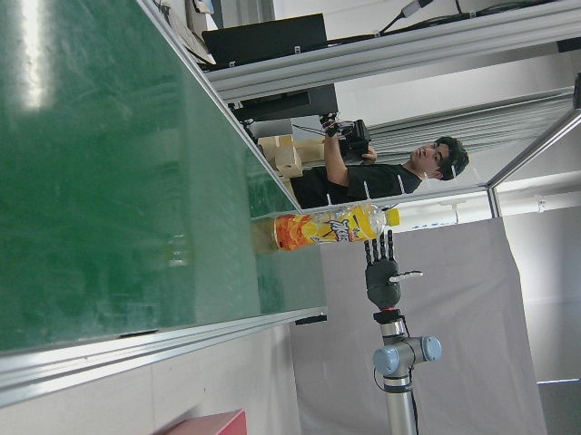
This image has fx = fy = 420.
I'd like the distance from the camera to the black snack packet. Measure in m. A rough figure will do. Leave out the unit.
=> Black snack packet not found.
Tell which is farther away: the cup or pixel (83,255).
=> Not in this picture.
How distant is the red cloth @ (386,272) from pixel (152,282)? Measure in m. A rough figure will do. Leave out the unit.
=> No red cloth in view.
